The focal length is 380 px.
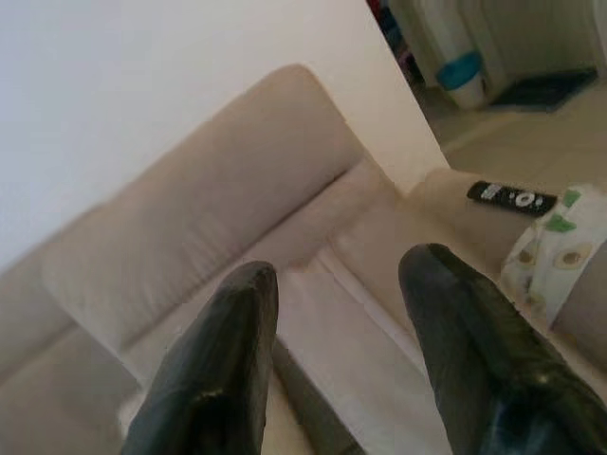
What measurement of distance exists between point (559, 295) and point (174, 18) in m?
0.95

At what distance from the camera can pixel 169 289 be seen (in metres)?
0.67

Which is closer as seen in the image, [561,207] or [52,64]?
[561,207]

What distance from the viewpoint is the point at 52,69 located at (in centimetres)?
84.8

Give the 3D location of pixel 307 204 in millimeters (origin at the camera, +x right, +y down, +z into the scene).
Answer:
(10, -50, 683)

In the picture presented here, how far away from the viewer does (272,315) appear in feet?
0.30

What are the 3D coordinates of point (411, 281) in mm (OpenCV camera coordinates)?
(27, 12, 95)

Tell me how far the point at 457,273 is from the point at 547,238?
62.1 centimetres

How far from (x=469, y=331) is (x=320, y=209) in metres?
0.62

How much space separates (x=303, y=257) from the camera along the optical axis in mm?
666

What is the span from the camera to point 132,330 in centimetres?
67.3

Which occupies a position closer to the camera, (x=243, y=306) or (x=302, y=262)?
(x=243, y=306)

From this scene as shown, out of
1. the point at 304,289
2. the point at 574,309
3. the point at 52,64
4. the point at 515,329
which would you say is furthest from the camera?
the point at 52,64

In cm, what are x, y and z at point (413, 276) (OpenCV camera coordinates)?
(2.7, 1.1, 9.4)

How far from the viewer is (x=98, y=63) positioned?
870 millimetres

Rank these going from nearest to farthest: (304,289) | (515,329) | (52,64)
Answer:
(515,329) → (304,289) → (52,64)

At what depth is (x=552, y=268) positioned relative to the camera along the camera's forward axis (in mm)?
567

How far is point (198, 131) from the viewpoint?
70.8cm

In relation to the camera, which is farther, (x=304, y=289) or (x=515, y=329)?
(x=304, y=289)

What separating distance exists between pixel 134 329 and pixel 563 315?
0.68 metres

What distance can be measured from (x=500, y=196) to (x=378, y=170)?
0.24 meters

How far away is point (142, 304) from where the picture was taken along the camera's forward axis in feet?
2.19

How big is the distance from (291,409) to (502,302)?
566mm
